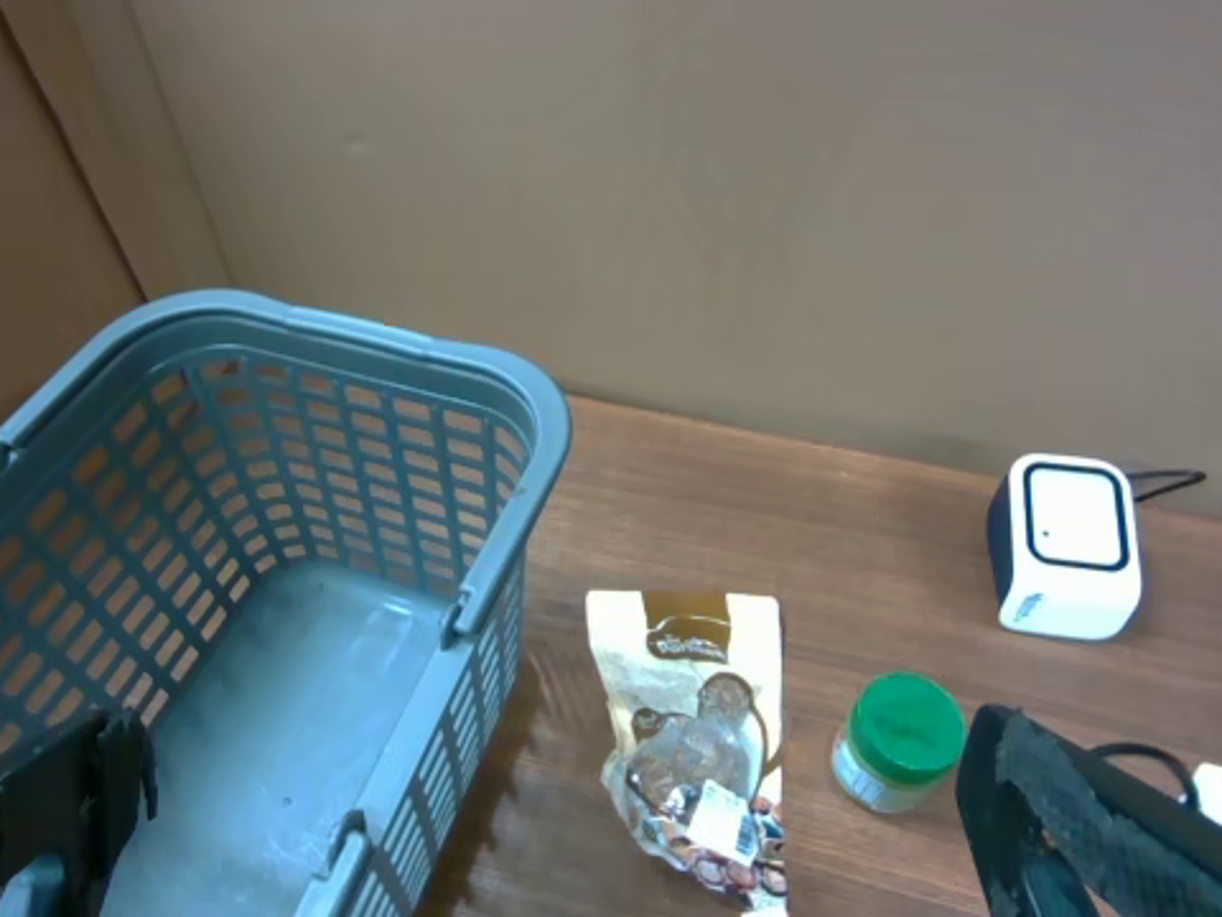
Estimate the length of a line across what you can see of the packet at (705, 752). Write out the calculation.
True size ≈ 12.2 cm
Endpoints: (611, 755), (779, 751)
Size in pixels = sqrt((779 - 611)^2 + (755 - 751)^2) = 168 px
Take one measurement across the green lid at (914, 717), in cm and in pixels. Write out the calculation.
True size ≈ 6.8 cm
Endpoints: (881, 772), (935, 686)
Size in pixels = sqrt((935 - 881)^2 + (772 - 686)^2) = 102 px
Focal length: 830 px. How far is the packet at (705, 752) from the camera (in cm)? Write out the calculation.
Distance from the camera = focal length * true size / size in pixels = 830 * 12.2 / 168 = 60.3 cm
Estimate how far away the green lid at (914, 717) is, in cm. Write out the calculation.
Distance from the camera = focal length * true size / size in pixels = 830 * 6.8 / 102 = 55.3 cm
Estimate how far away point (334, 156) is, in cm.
73.1
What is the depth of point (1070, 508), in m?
0.631
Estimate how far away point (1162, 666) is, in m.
0.625
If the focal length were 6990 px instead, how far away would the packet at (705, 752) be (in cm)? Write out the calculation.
Distance from the camera = focal length * true size / size in pixels = 6990 * 12.2 / 168 = 507.6 cm
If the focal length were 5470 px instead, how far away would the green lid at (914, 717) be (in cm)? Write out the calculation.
Distance from the camera = focal length * true size / size in pixels = 5470 * 6.8 / 102 = 364.7 cm
